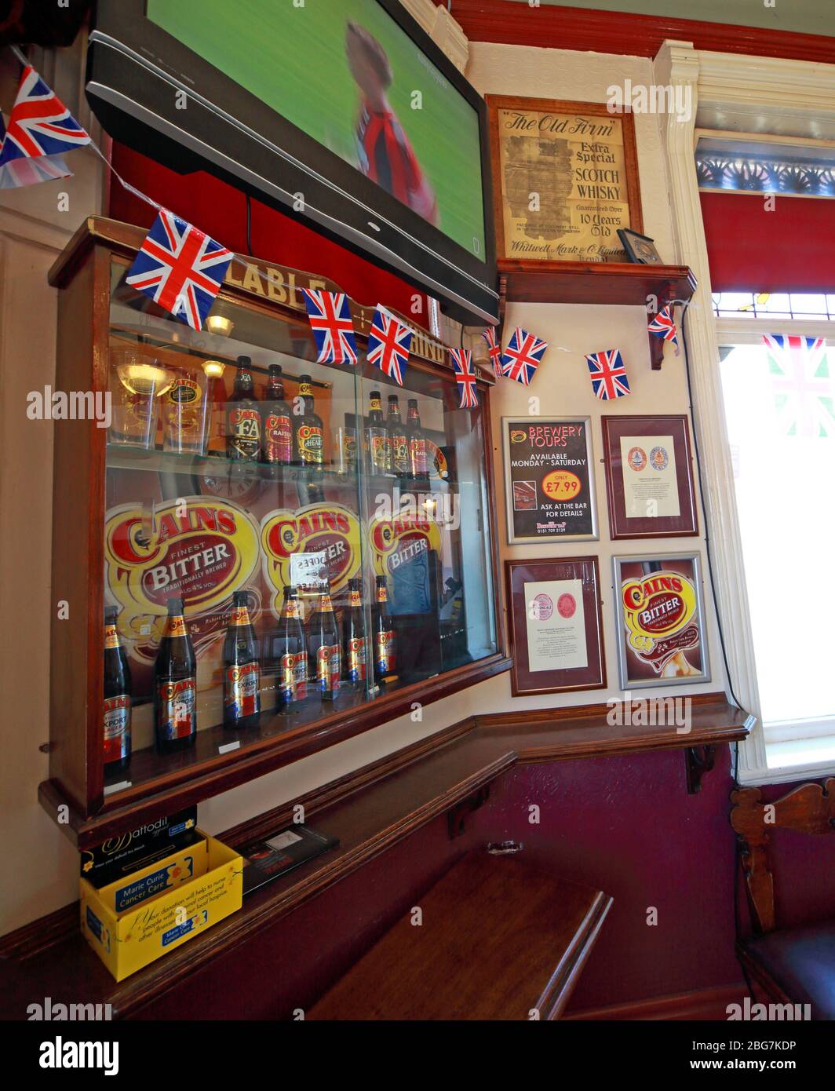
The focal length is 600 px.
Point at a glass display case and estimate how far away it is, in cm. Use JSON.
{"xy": [251, 538], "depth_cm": 112.3}
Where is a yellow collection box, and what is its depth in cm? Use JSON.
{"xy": [162, 906], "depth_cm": 78.1}
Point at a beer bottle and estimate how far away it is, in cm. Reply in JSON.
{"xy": [116, 698], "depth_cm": 85.6}
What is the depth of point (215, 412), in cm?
106.9
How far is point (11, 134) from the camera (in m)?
0.820
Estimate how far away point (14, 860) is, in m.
0.837
